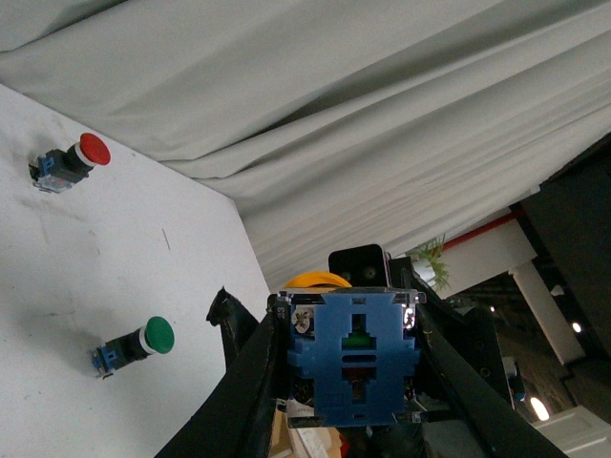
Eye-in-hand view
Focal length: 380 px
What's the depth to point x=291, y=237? around 112.4 centimeters
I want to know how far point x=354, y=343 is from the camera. around 8.5 centimeters
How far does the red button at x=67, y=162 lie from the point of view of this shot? around 40.3 centimeters
